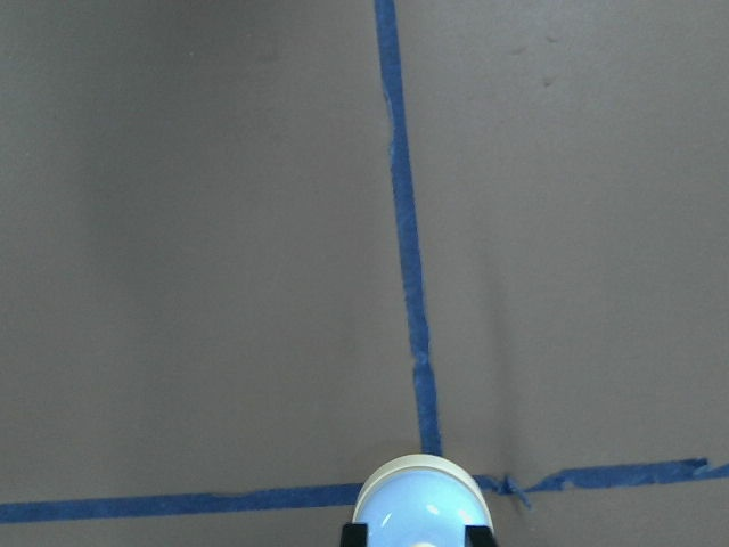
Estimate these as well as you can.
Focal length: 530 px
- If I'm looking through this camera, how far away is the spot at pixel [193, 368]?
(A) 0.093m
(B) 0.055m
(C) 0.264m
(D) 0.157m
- (C)
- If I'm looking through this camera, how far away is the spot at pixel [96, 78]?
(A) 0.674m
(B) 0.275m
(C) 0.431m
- (B)
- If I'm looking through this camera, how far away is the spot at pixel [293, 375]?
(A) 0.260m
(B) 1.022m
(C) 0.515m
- (A)
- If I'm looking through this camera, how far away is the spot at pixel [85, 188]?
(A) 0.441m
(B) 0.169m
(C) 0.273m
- (C)
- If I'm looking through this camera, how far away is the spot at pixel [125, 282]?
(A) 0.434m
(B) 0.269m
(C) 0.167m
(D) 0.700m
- (B)
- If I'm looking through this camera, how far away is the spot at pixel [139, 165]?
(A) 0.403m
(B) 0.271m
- (B)
